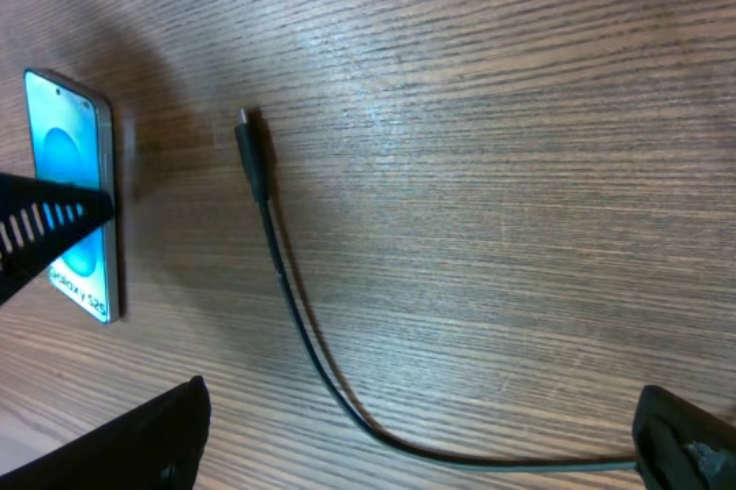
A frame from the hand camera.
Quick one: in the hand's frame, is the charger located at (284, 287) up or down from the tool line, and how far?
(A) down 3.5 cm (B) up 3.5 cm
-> (A)
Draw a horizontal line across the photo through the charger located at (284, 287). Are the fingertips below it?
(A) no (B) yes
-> (B)
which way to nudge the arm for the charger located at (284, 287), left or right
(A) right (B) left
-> (B)
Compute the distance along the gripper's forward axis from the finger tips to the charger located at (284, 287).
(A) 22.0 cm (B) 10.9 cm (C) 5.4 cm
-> (B)
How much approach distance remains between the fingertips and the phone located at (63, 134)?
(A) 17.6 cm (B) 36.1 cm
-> (A)
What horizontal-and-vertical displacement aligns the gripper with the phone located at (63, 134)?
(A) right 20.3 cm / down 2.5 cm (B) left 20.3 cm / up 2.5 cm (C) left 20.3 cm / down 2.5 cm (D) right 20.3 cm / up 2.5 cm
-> (B)
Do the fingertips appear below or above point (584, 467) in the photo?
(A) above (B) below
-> (A)
